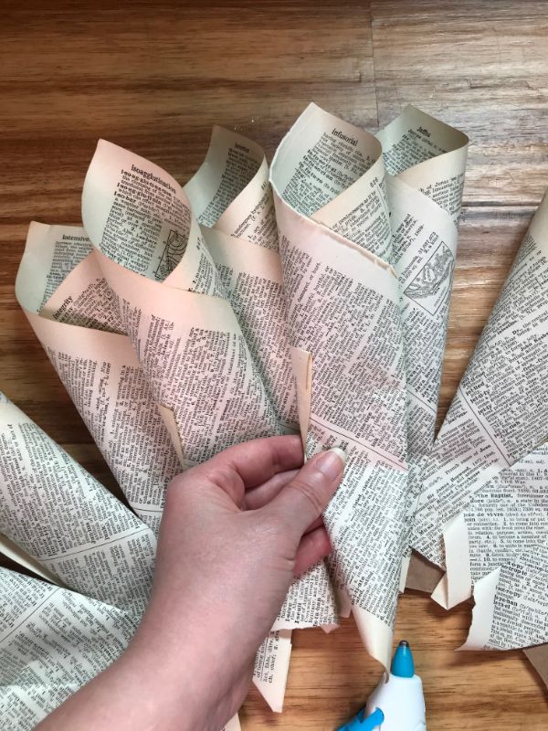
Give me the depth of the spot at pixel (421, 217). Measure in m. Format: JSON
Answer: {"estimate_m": 0.440}
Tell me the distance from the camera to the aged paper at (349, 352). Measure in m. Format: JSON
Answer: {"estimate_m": 0.429}
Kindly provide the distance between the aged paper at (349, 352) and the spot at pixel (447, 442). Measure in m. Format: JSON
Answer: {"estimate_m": 0.065}
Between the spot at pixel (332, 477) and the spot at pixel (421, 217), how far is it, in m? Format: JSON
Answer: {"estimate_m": 0.114}
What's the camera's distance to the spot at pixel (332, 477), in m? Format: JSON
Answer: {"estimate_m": 0.430}
